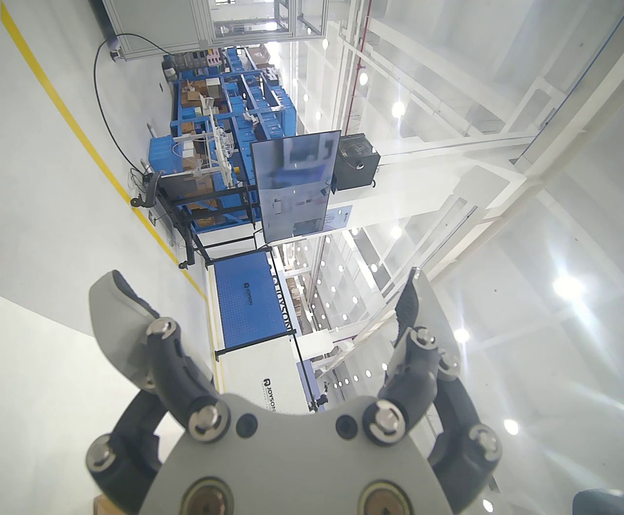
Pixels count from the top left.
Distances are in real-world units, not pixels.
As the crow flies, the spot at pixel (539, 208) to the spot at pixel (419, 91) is 2.849 m.
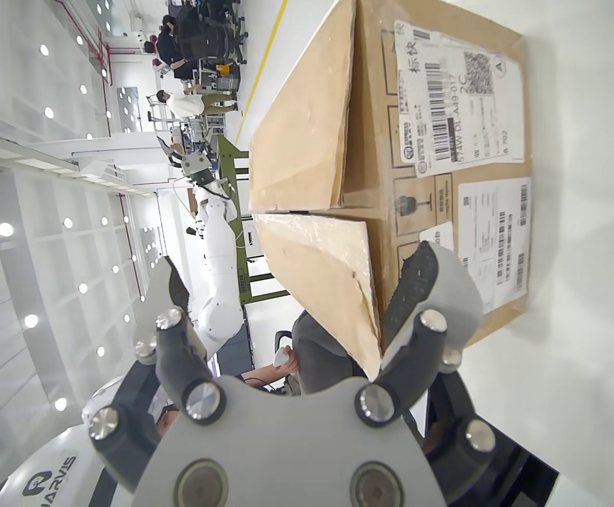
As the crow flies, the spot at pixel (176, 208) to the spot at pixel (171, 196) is 0.343 m.
